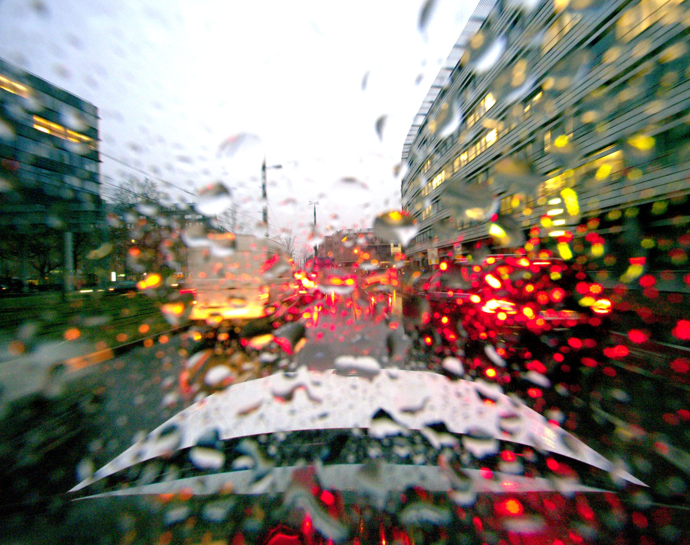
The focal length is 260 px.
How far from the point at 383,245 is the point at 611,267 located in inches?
1674

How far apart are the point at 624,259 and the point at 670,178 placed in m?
5.12

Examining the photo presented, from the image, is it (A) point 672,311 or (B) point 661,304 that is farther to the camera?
(B) point 661,304

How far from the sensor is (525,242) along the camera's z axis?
562 inches

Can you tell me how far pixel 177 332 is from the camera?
19.4 feet

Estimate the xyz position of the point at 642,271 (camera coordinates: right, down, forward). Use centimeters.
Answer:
(1461, 1, 1288)

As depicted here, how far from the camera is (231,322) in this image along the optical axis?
19.9ft

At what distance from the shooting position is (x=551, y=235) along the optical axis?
13.6 m

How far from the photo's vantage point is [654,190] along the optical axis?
11.8 meters

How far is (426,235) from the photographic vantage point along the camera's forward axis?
3126 cm

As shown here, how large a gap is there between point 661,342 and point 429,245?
1049 inches

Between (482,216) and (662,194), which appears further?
(482,216)

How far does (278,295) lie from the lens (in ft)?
22.0

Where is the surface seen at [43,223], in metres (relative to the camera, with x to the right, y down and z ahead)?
(-23.18, -3.51, 19.53)

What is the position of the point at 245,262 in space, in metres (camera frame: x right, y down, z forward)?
(-2.48, -0.20, 6.13)

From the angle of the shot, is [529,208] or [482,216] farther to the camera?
[482,216]

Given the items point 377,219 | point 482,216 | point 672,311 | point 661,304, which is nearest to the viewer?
point 672,311

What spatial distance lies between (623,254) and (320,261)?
77.9 feet

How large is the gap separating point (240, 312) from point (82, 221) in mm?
23344

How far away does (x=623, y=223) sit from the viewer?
1213cm

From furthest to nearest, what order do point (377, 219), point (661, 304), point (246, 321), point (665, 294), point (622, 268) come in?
point (377, 219), point (622, 268), point (665, 294), point (661, 304), point (246, 321)

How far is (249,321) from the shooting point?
6.07 m

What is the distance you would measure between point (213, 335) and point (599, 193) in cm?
1740
